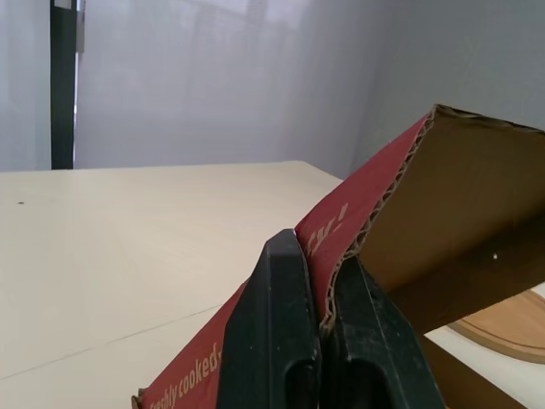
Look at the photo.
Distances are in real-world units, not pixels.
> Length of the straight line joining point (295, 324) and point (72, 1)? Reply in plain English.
Roughly 0.824 m in a straight line.
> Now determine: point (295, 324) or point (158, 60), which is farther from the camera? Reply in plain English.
It's point (158, 60).
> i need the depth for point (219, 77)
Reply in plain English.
Looks like 0.923 m.
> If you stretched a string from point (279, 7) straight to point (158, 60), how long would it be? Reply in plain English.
Looks like 0.329 m.
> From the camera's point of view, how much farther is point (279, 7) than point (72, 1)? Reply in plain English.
by 0.243 m
